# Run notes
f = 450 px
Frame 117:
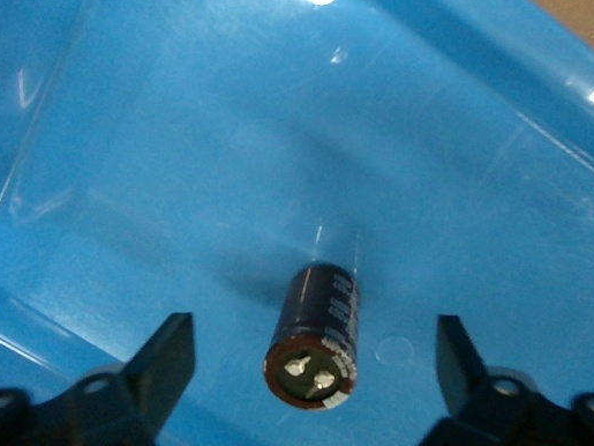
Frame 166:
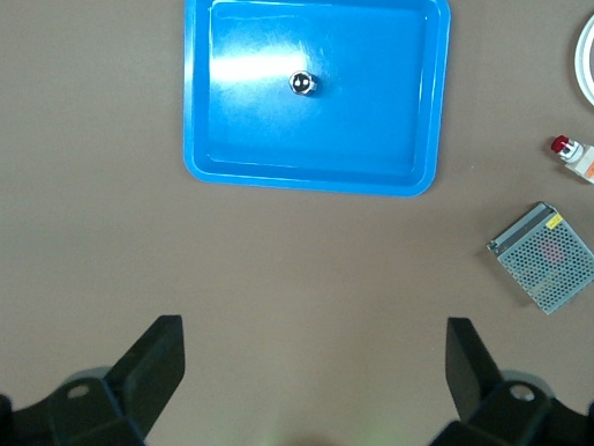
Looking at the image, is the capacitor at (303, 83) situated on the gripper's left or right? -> Looks like left.
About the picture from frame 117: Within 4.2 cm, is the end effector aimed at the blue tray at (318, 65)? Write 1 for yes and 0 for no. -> 0
